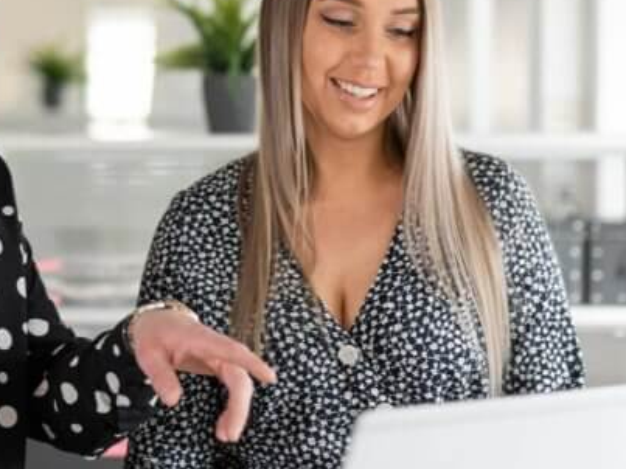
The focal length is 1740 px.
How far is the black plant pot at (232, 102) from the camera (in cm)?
403.5
